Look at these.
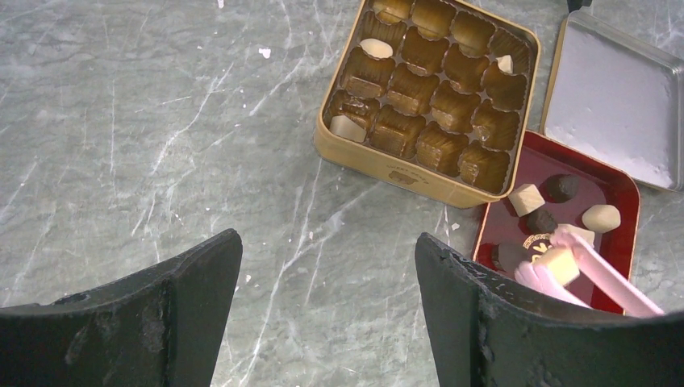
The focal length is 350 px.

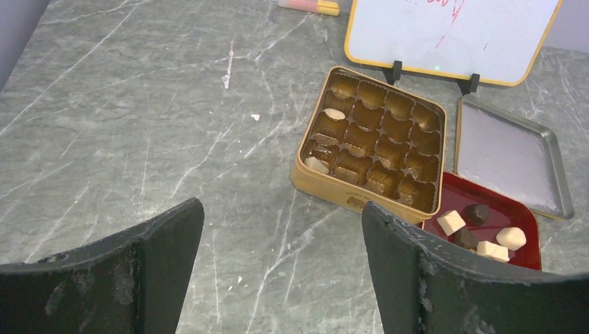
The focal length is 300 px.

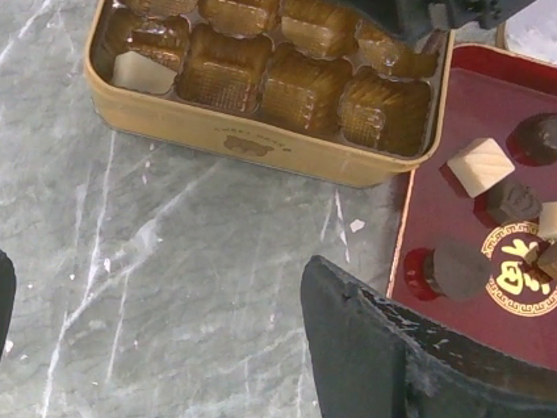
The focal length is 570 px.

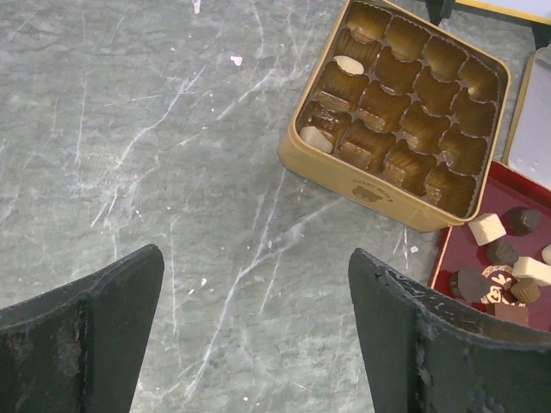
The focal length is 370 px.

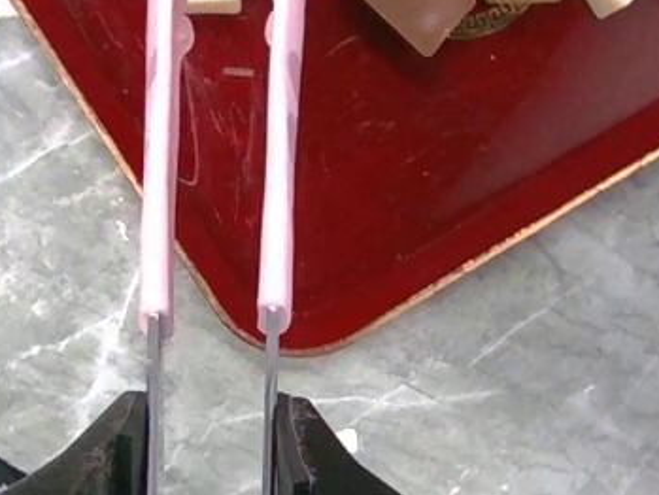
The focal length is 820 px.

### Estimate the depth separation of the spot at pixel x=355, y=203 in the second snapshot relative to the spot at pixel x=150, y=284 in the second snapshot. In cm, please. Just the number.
28.4

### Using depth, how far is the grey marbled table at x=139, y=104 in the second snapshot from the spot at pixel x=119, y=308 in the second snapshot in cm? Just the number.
38.7

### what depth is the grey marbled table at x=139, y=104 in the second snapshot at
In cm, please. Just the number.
40.6

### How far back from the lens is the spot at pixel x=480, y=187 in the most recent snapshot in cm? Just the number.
26.7

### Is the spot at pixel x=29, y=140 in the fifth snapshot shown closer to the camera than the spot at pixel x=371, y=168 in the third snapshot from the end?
Yes

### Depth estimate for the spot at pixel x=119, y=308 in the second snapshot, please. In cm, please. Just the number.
7.8

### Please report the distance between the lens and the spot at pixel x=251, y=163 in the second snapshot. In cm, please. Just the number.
39.8

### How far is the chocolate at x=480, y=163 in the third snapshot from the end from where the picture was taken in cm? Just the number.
34.8

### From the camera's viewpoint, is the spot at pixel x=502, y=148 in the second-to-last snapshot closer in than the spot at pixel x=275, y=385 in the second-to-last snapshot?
No

